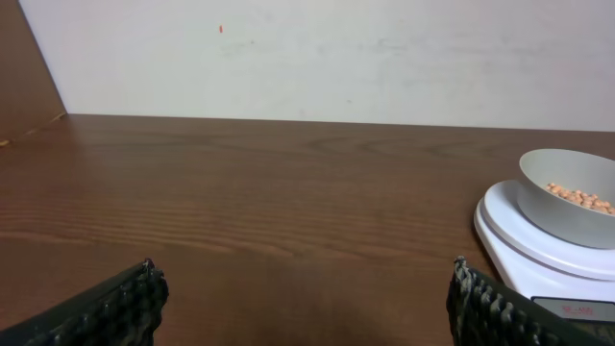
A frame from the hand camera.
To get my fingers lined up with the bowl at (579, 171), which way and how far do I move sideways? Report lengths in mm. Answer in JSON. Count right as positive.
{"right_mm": 290}

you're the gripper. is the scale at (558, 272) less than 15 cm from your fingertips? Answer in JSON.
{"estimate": false}

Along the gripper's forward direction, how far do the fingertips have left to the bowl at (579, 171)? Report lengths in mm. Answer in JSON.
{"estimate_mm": 230}

